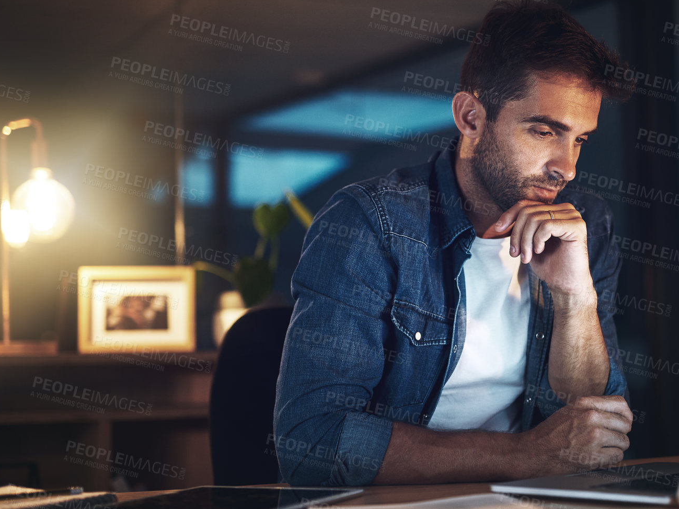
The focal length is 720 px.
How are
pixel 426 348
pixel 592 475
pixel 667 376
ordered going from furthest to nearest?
pixel 667 376 > pixel 426 348 > pixel 592 475

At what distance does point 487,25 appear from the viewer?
1.60 metres

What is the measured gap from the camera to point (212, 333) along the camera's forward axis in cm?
350

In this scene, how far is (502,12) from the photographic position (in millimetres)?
1592

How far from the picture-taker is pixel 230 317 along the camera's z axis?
2777 mm

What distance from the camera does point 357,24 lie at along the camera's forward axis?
3542mm

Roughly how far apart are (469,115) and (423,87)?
2.07 metres

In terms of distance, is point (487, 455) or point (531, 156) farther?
point (531, 156)

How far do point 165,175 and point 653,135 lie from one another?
2236mm

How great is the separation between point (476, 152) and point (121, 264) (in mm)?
2262

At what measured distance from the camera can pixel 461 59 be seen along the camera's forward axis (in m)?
3.52

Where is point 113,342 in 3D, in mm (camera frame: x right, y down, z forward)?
(-814, 317, 2646)

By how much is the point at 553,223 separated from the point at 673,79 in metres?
2.19

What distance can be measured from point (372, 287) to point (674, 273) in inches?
91.2

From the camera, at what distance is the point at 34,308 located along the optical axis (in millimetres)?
3268

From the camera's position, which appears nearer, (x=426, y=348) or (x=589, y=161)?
(x=426, y=348)

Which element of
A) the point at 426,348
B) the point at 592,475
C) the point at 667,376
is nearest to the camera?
the point at 592,475

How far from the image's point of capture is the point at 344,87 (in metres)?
3.67

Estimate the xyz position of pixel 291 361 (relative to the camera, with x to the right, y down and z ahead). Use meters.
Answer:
(-0.08, 0.17, 1.16)

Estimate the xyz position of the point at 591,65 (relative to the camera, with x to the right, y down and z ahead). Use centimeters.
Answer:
(52, -39, 145)

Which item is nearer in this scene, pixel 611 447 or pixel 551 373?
pixel 611 447

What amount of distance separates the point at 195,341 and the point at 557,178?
2.00 m

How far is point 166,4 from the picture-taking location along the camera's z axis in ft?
10.9
